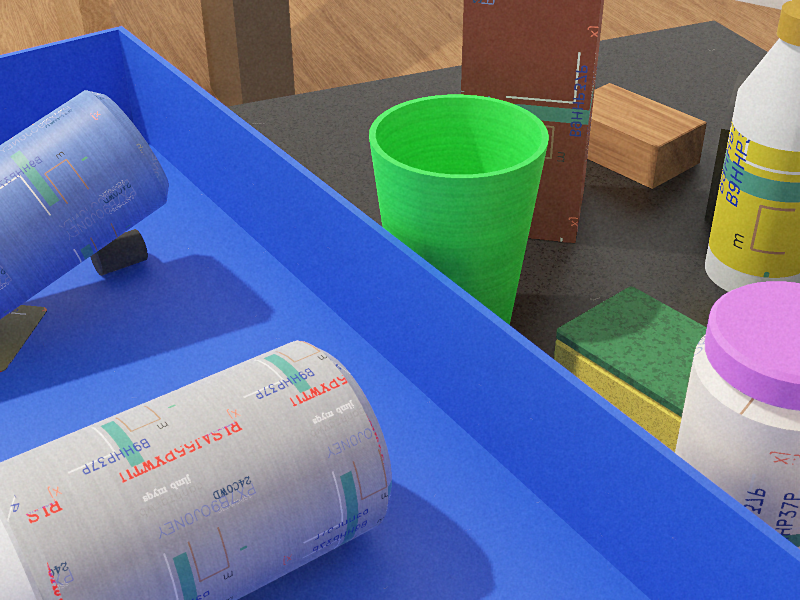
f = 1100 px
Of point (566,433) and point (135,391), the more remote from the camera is point (135,391).
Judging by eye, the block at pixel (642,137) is 68 centimetres from the camera.
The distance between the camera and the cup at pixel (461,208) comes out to 49 centimetres.
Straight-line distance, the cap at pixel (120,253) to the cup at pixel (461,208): 21 centimetres.
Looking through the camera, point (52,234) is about 52 centimetres away.
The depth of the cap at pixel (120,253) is 60 centimetres.
